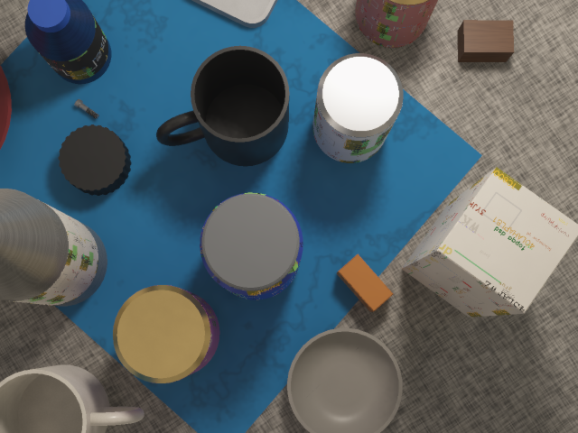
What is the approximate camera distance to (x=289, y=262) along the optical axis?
698 mm

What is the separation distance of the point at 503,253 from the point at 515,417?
238 mm

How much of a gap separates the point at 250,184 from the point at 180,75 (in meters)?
0.12

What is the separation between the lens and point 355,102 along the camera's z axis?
723 mm

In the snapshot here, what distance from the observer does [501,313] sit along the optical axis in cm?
69.4

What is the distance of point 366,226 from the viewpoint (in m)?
0.83

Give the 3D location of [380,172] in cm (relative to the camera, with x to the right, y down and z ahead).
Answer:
(8.1, -3.9, 84.0)

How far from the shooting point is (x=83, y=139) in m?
0.81

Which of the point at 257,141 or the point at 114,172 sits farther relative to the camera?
the point at 114,172

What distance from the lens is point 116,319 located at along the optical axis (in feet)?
2.35

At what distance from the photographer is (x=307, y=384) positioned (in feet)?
2.66

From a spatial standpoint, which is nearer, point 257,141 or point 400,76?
point 257,141

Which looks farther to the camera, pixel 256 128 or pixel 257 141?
pixel 256 128

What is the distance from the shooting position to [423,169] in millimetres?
841

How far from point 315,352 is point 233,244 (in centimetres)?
16.0

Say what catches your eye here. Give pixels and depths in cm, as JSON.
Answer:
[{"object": "bottle", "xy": [68, 39], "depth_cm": 75.2}]

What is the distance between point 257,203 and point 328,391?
0.20 meters

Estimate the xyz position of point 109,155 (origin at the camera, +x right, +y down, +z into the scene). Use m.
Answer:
(-0.153, -0.052, 0.811)
